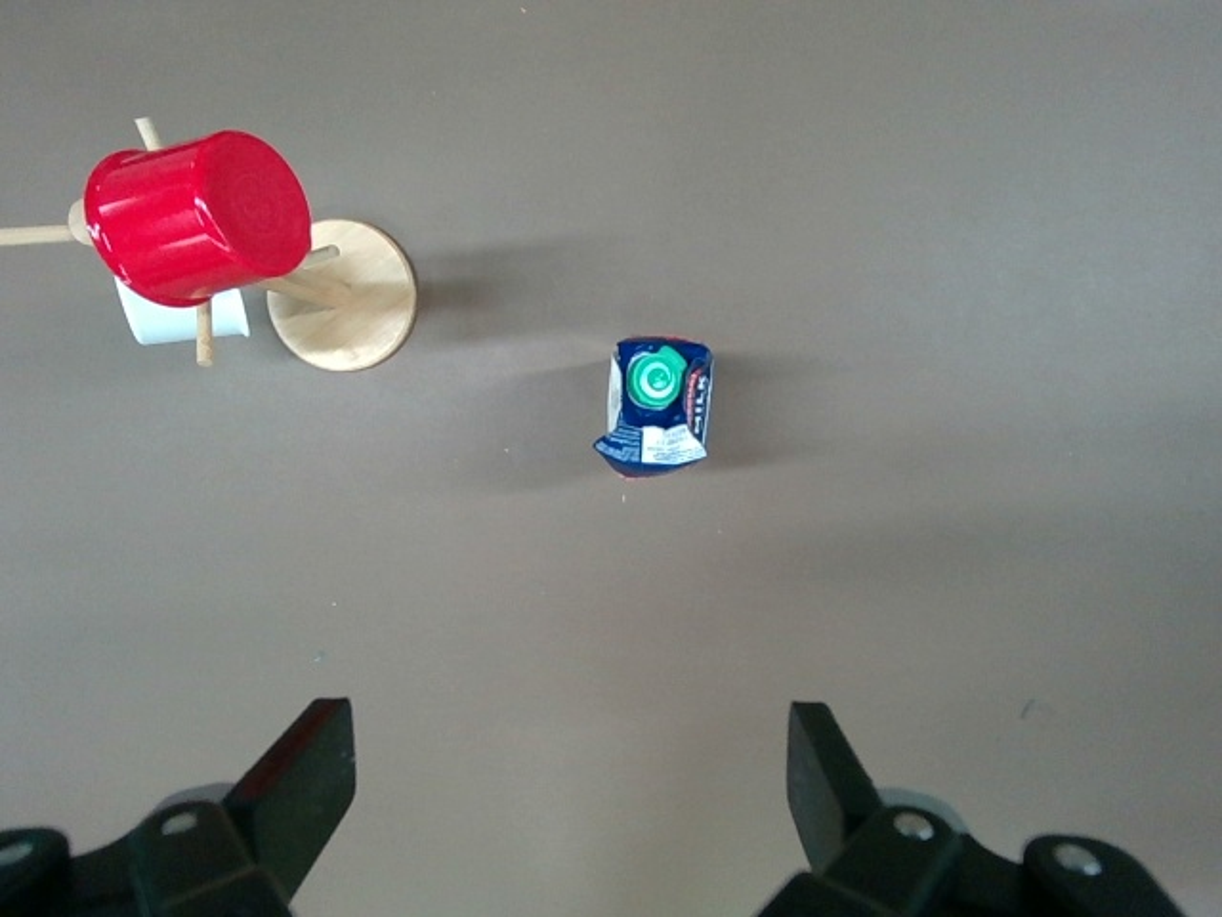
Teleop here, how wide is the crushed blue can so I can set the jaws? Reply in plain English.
About 6.1 cm across.

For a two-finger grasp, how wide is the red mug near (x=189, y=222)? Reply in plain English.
Approximately 6.6 cm.

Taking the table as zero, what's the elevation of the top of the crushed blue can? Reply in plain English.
Its top is 19.8 cm up.

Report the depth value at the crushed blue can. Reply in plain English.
Around 43.0 cm.

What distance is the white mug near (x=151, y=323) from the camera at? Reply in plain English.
Roughly 45.9 cm.

